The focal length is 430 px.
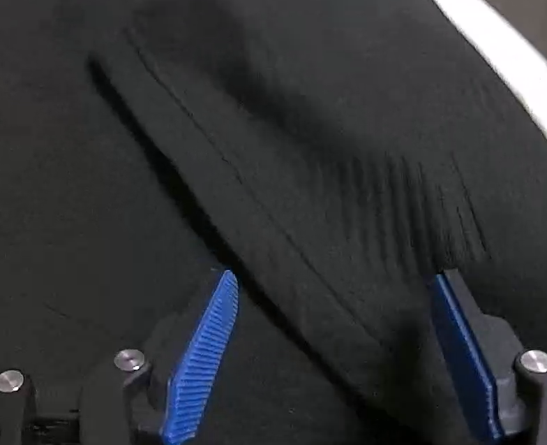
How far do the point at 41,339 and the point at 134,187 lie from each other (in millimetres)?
70

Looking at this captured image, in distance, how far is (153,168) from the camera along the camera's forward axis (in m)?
0.171

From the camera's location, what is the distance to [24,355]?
4.99 inches

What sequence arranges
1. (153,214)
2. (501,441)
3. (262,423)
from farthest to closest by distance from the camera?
1. (153,214)
2. (262,423)
3. (501,441)

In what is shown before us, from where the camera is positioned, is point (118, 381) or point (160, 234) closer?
point (118, 381)

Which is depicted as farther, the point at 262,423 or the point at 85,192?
the point at 85,192

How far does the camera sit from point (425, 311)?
0.461 feet

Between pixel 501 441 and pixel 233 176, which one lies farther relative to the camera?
pixel 233 176

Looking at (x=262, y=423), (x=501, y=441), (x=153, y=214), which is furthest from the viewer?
(x=153, y=214)

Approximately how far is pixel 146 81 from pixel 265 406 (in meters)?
0.149

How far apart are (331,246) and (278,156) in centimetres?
4.3

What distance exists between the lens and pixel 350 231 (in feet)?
0.512

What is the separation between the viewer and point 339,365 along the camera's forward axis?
131 millimetres

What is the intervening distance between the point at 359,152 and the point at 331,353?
0.258 ft

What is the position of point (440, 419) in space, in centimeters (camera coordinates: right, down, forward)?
(5.1, 6.5, 12.1)

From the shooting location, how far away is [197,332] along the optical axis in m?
0.094

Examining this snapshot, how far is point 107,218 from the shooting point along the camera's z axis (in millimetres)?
157

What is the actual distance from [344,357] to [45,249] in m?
0.114

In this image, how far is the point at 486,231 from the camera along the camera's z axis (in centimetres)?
14.9

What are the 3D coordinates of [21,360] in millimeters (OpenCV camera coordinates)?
(-88, 49, 125)

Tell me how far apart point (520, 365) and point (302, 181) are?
0.366 ft

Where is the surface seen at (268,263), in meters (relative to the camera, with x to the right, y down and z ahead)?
(-0.002, 0.014, 0.148)

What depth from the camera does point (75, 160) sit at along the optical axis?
0.169 metres
